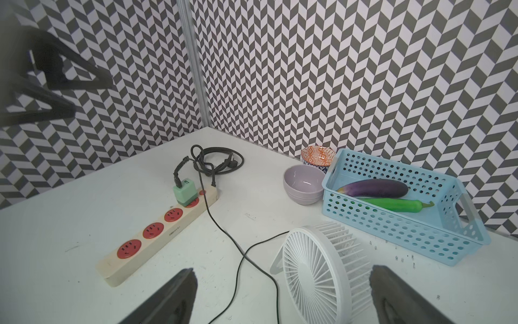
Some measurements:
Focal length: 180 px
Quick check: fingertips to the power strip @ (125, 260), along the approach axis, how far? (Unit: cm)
About 15 cm, forward only.
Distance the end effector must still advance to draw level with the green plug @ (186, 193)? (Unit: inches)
That'd be 11 in.
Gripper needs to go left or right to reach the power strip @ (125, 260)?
Pretty sure it's left.
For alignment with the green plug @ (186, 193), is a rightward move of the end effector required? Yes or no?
no
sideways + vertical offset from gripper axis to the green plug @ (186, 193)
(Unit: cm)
Aligning the claw with the green plug @ (186, 193) in the tool frame takes 19 cm to the left and 15 cm down.
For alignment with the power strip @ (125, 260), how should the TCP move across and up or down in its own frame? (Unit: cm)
The gripper should go 25 cm to the left and 19 cm down.
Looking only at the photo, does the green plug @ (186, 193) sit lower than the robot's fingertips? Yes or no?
No.
